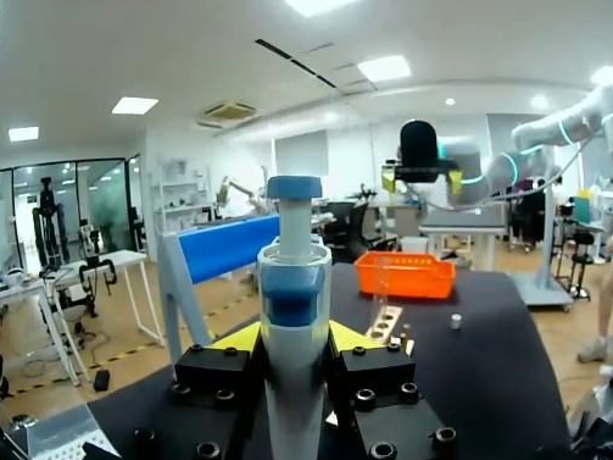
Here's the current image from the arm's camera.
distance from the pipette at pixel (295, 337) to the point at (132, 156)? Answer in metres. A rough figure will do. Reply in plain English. The direct distance between the pipette at pixel (295, 337) and the point at (132, 156) works out to 6.08 metres.
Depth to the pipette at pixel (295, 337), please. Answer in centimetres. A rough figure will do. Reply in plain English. From where the picture was taken, the pipette at pixel (295, 337) is about 9 centimetres away.
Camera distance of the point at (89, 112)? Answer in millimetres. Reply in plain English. From the lens, the point at (89, 112) is about 2536 millimetres away.
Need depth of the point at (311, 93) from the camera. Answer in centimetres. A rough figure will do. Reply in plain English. Seen from the camera, the point at (311, 93) lies at a depth of 369 centimetres.
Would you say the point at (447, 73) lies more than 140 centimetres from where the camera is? Yep.
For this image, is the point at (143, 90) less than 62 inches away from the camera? Nope.
